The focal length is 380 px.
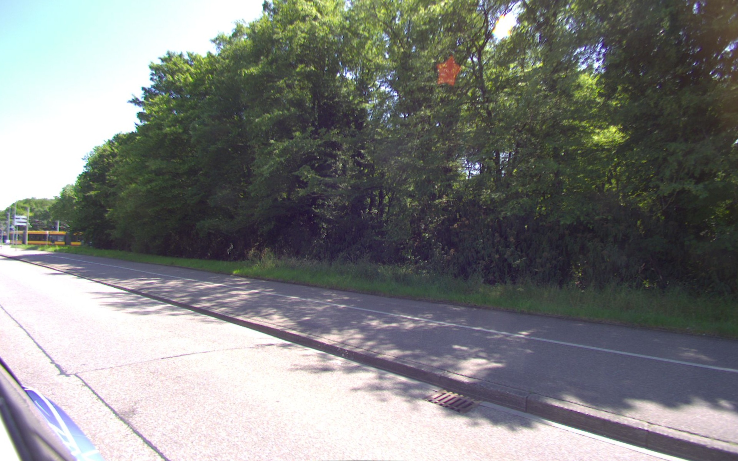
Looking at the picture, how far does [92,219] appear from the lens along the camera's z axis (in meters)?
50.0

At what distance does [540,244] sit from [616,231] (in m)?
1.95

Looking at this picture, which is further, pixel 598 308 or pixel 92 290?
pixel 92 290

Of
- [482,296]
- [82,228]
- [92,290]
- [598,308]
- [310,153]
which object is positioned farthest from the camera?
[82,228]

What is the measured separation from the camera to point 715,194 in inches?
307

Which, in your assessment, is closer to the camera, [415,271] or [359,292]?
[359,292]

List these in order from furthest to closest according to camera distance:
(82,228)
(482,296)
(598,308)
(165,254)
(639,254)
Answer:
(82,228) > (165,254) > (639,254) > (482,296) > (598,308)

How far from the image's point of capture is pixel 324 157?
66.8 feet

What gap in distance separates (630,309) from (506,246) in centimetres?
374

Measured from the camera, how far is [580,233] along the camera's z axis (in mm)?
11498

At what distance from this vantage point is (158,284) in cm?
1390

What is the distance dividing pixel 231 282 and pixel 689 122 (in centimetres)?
1441

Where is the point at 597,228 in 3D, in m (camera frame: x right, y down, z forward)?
(6.25, -0.02, 10.23)

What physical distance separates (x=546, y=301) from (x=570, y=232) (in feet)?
9.43

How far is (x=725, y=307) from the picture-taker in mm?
7008

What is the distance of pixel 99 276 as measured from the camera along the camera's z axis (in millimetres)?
16950

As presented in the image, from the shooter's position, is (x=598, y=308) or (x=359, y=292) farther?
(x=359, y=292)

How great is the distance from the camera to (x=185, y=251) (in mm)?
30263

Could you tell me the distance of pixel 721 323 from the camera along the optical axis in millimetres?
6698

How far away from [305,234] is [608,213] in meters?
16.8

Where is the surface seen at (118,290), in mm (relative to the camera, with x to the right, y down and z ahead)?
(-7880, 1910, 12356)

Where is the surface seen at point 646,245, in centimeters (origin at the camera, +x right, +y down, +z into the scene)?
(709, 39, 961)

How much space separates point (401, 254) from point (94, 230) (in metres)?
48.0
